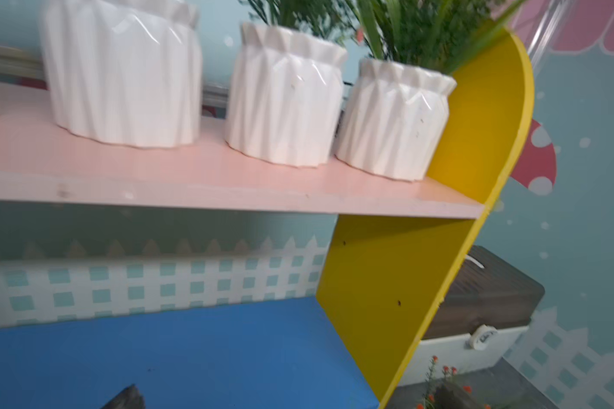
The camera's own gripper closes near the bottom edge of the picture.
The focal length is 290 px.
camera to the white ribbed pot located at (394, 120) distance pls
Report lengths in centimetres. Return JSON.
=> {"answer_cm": 23.1}
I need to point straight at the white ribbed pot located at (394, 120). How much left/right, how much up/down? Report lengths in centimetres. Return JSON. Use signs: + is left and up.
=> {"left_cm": -8.5, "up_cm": 6.4}
